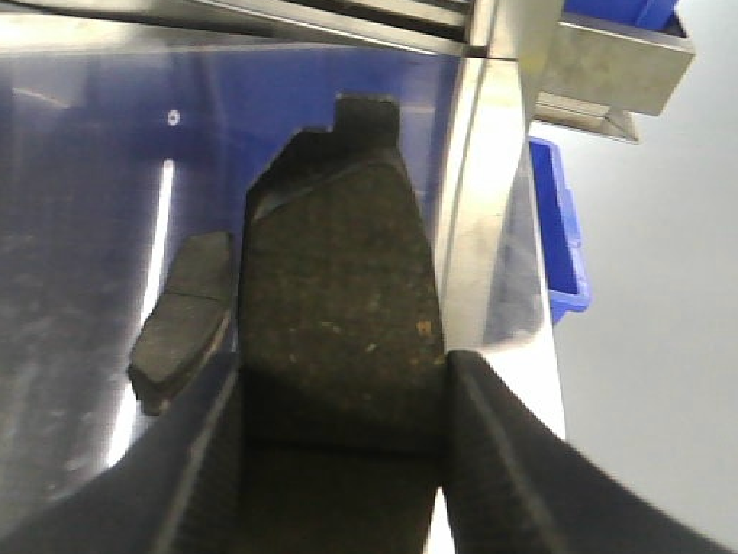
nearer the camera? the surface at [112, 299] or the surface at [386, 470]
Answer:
the surface at [386, 470]
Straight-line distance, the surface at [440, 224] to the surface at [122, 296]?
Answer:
18.7 cm
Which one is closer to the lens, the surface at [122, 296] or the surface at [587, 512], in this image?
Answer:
the surface at [587, 512]
